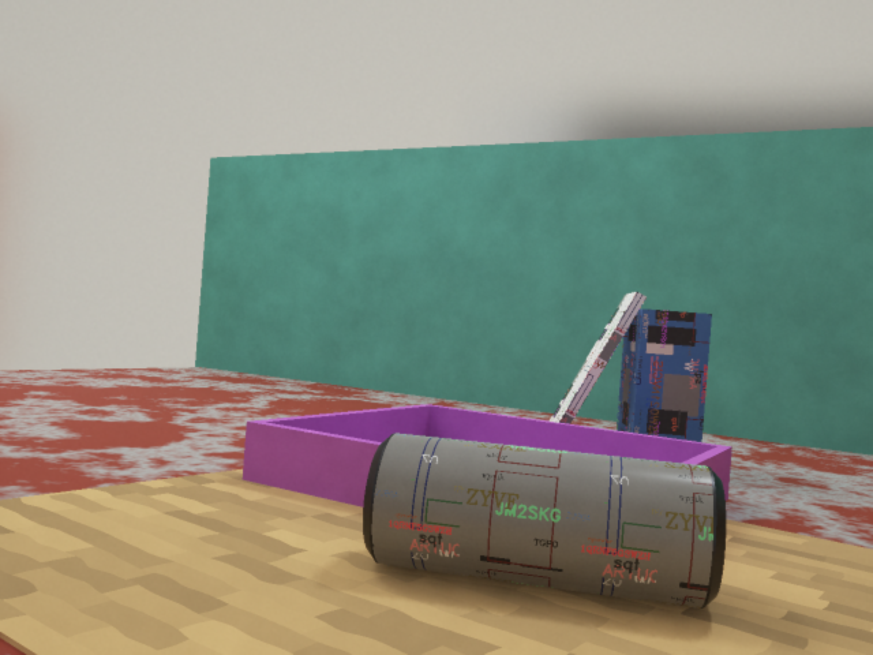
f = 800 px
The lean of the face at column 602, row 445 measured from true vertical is 0 deg.
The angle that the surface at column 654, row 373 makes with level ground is 90 deg.
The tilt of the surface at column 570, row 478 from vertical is 48 deg.
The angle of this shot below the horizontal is 0 deg.
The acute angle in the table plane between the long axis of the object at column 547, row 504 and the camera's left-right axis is 11 deg.
